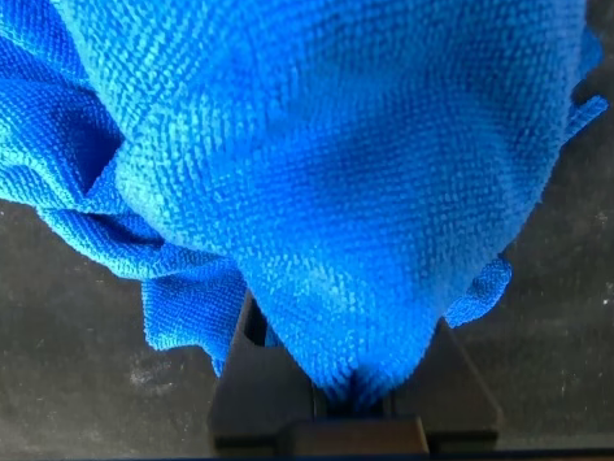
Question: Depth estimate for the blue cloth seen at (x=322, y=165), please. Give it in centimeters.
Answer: around 6.2 centimeters

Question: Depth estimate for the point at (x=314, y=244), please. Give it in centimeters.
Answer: around 6.3 centimeters

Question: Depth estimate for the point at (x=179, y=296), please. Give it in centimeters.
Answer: around 12.3 centimeters

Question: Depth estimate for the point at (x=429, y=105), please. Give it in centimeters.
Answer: around 6.4 centimeters

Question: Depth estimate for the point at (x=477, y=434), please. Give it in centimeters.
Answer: around 6.8 centimeters

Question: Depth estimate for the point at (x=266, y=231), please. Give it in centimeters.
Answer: around 6.4 centimeters

